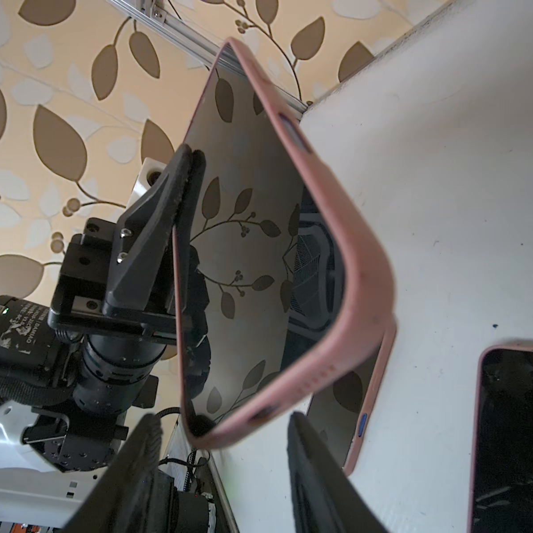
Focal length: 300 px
Is 3cm more than the distance from the fingertips to the pink phone case @ (361, 317)?
A. Yes B. No
B

